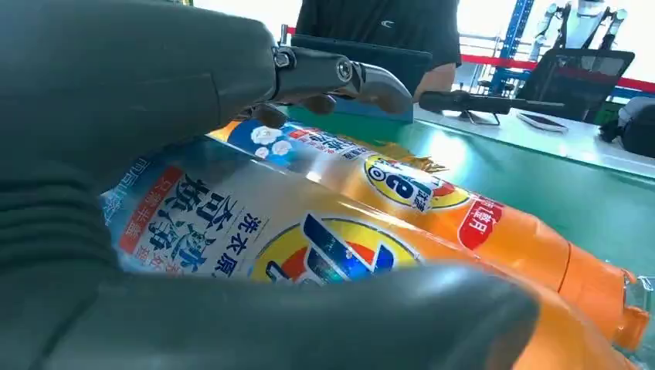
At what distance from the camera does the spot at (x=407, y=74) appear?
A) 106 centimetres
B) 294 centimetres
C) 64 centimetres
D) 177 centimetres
C
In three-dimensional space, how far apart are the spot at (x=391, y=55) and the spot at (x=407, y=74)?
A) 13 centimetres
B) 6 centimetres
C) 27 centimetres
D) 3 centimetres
B
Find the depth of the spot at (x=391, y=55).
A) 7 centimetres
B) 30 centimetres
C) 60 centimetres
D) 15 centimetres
C
